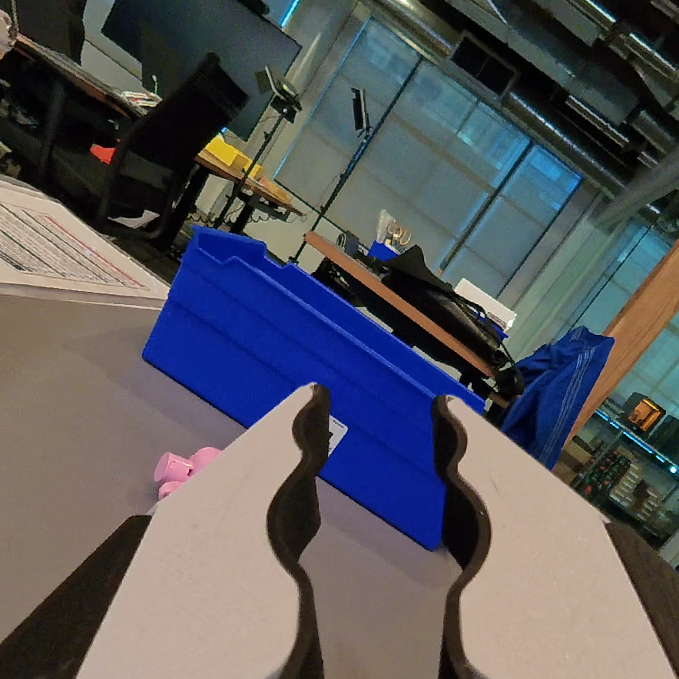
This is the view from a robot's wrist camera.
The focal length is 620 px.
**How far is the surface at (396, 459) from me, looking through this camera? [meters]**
Along the camera's viewing axis, the surface at (396, 459) is 0.450 meters out.

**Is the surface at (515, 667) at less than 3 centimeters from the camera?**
No.

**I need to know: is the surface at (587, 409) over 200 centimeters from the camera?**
Yes.

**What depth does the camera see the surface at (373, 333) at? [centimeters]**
From where the picture was taken, the surface at (373, 333) is about 64.1 centimeters away.

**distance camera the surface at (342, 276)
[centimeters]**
Relative to the camera, the surface at (342, 276) sits at a depth of 199.4 centimeters.

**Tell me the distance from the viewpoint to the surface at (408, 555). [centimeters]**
The surface at (408, 555) lies at roughly 42.8 centimeters from the camera.

